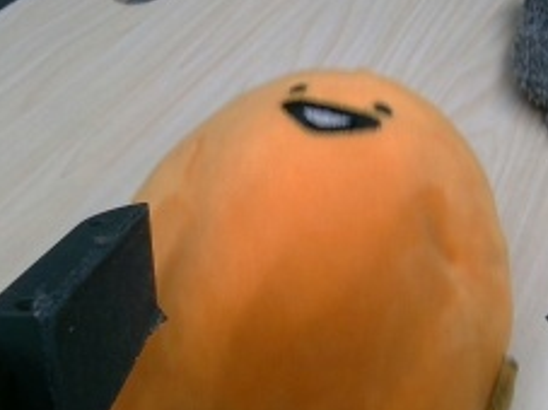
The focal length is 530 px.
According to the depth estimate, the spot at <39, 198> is 28.8 centimeters from the camera.
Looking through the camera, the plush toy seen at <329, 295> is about 9.6 centimeters away.
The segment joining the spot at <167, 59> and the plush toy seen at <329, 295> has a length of 28.0 centimeters.
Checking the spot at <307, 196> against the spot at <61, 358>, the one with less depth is the spot at <61, 358>.
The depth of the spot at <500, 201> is 23.9 centimeters.
